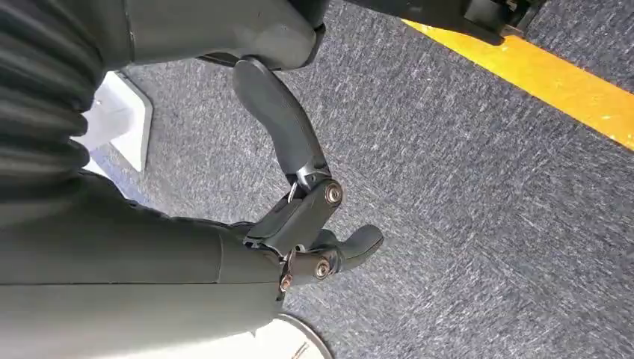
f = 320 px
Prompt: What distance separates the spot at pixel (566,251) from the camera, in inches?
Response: 22.6 inches

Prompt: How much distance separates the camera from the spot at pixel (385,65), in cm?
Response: 64.8 centimeters

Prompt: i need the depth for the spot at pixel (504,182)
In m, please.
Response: 0.593 meters

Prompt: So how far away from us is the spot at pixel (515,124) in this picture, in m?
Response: 0.554 meters

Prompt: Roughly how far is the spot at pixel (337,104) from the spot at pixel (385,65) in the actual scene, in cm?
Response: 14.0 centimeters

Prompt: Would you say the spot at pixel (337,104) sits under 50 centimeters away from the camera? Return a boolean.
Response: False

